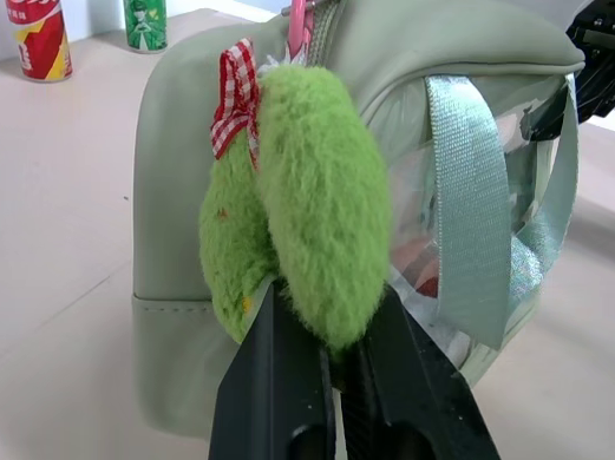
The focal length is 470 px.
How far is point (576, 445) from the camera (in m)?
0.25
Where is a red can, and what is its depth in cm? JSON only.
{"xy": [34, 25], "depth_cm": 49.4}
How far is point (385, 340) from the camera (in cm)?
6.5
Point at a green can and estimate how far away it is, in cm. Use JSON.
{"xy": [145, 11], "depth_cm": 60.4}
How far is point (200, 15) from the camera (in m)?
0.80
